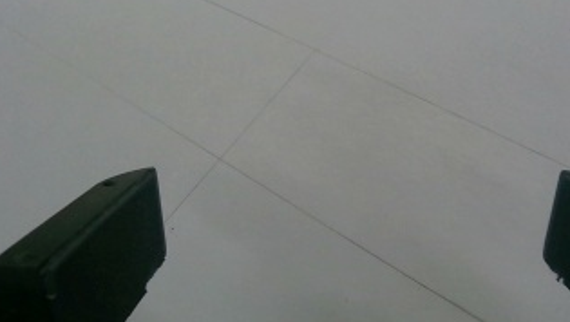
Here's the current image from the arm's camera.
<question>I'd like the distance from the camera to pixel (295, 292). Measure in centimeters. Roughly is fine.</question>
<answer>I'd estimate 18 centimeters.</answer>
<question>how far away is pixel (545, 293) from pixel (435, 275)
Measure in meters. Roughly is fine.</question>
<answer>Close to 0.05 meters.</answer>
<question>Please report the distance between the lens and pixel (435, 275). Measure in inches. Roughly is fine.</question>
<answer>Roughly 7 inches.</answer>
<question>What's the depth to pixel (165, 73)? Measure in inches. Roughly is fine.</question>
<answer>It's 10 inches away.</answer>
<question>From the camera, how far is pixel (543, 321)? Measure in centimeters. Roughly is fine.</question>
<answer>Depth: 16 centimeters.</answer>
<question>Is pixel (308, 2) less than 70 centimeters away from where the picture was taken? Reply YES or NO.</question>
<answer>YES.</answer>
